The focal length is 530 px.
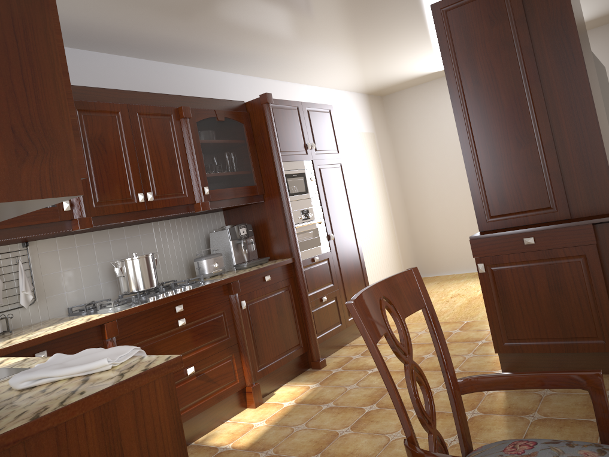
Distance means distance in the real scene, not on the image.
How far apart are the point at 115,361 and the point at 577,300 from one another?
7.60 ft

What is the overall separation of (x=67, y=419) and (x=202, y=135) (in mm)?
2587

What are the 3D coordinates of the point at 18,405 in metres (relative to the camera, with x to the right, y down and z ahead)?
(-0.64, 0.40, 1.23)

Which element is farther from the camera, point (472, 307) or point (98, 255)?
point (472, 307)

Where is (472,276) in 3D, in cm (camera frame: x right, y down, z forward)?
(199, 56, 634)

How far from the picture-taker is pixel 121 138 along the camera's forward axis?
2995mm

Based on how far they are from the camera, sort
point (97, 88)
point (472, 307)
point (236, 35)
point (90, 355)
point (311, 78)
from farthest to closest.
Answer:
point (311, 78)
point (472, 307)
point (236, 35)
point (97, 88)
point (90, 355)

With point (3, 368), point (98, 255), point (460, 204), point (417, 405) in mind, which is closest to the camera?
point (417, 405)

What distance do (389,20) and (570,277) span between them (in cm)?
233

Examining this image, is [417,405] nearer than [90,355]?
Yes

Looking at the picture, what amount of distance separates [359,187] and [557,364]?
348 cm

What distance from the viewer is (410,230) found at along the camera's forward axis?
7.04 m

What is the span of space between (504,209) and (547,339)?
2.40 feet

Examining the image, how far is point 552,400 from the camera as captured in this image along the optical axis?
2610mm

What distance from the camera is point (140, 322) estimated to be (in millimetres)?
2796

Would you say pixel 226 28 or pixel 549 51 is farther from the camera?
pixel 226 28

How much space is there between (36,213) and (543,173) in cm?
264

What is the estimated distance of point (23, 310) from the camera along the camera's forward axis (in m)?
2.89

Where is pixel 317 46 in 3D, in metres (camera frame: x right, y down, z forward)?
(0.11, -1.50, 4.27)

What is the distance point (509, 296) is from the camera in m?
2.94

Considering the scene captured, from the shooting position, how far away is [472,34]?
3.00 meters

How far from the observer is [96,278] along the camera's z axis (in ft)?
10.7

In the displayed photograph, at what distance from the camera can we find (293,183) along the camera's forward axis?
161 inches
